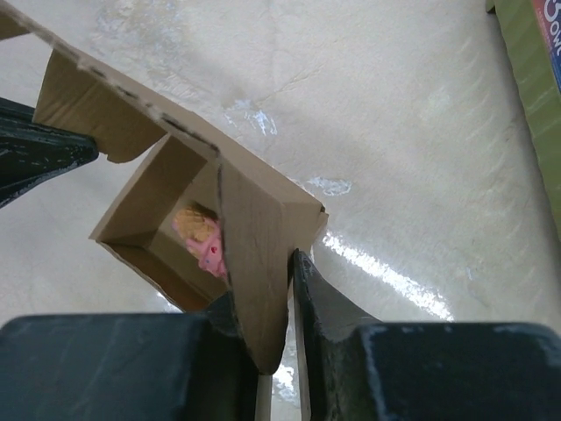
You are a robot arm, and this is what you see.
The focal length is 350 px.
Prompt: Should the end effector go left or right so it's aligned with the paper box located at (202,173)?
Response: Left.

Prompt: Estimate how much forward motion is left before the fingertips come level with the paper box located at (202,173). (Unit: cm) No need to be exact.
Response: About 10 cm.

